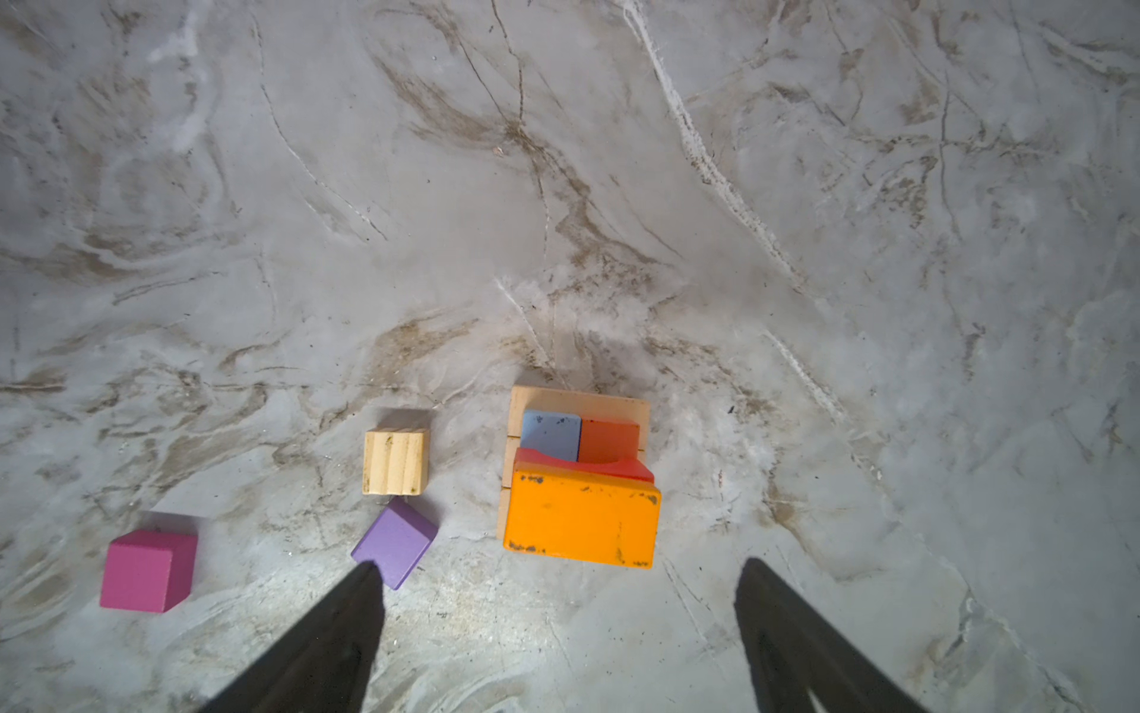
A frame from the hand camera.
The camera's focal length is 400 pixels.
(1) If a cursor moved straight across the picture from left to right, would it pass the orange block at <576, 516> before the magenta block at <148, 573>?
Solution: no
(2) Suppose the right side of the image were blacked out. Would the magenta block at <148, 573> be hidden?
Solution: no
